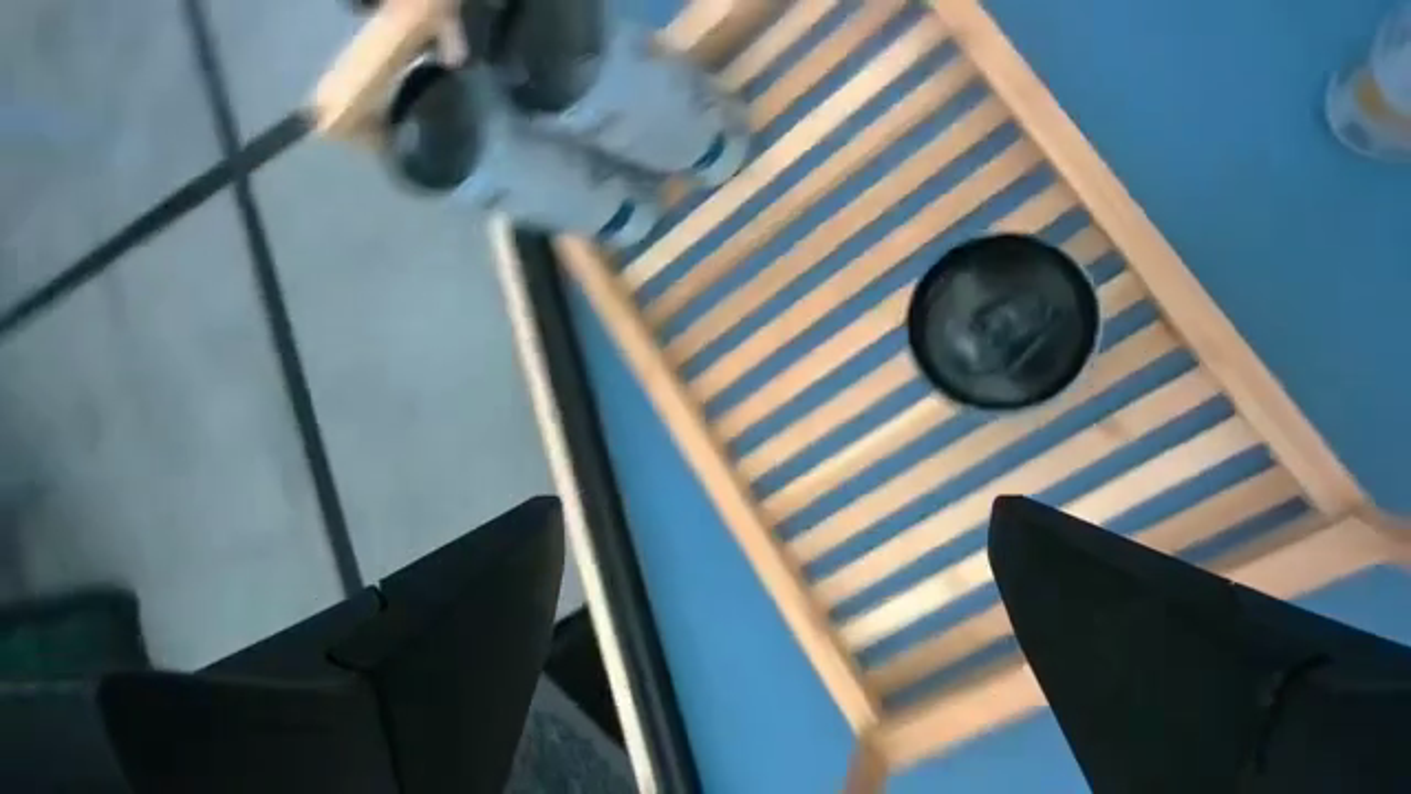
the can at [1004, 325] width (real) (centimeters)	5.4
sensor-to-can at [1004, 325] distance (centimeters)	21.3
